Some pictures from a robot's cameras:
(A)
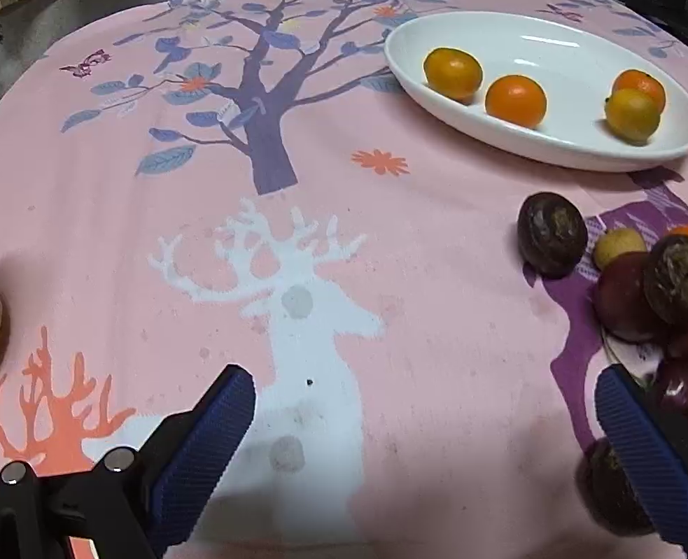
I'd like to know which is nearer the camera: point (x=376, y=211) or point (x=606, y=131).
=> point (x=376, y=211)
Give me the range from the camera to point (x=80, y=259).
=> about 8.2in
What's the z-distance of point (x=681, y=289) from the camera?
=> about 4.6in
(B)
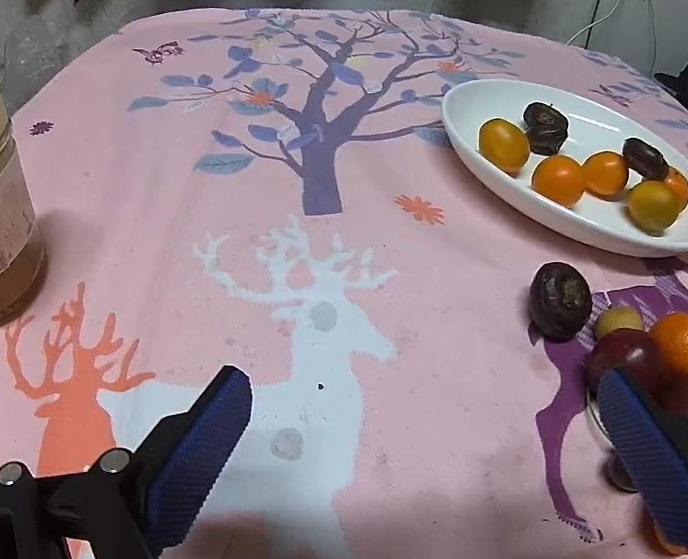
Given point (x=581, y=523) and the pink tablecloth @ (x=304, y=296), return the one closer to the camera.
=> point (x=581, y=523)
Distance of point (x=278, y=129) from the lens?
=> about 12.9in
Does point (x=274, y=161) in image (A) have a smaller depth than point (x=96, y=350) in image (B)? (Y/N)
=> N
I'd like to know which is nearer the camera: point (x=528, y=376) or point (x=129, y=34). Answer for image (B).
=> point (x=528, y=376)
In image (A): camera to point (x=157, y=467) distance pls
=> about 2.9in
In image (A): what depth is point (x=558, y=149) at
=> about 7.8in
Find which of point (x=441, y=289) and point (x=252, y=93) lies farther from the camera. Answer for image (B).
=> point (x=252, y=93)
